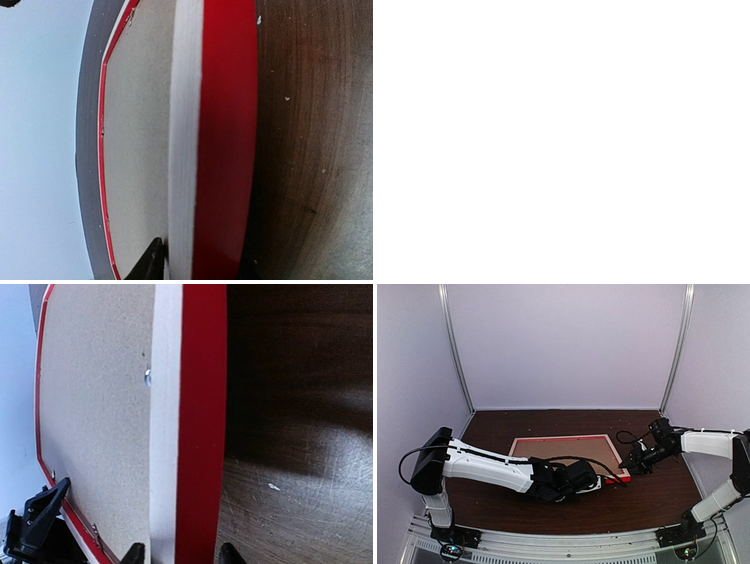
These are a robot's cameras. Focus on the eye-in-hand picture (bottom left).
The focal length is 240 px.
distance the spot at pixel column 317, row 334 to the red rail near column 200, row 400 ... 8 cm
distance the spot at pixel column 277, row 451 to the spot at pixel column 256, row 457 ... 2 cm
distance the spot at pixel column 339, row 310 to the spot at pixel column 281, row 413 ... 7 cm
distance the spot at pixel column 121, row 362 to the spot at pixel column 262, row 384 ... 9 cm
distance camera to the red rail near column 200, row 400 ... 8 cm
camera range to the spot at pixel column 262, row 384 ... 14 cm
